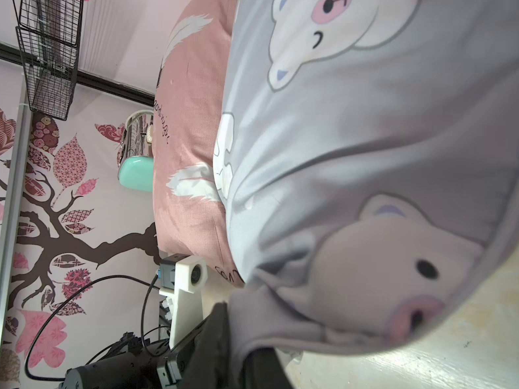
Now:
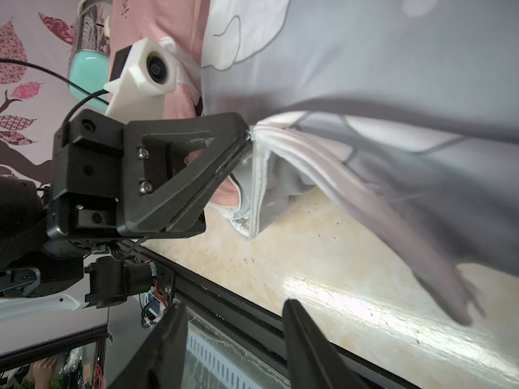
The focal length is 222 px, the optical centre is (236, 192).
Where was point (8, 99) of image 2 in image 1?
[73, 197]
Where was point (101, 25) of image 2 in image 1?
[144, 133]
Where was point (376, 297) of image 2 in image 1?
out of view
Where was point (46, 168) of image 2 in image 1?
[101, 249]
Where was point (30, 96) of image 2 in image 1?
[89, 191]
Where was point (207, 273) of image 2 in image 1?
hidden
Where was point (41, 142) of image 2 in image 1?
[97, 228]
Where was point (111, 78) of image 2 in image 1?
moved
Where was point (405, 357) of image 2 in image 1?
out of view
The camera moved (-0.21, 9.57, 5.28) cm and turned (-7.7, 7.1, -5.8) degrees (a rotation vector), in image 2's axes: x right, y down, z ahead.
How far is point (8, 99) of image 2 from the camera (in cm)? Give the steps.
Same point in image 1: (73, 197)
Lens distortion: small, but non-square pixels can throw off triangulation
Depth by eye ≈ 57.9 cm
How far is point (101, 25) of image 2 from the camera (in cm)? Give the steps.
Same point in image 1: (144, 133)
Lens distortion: small, but non-square pixels can throw off triangulation
Depth by eye ≈ 51.0 cm
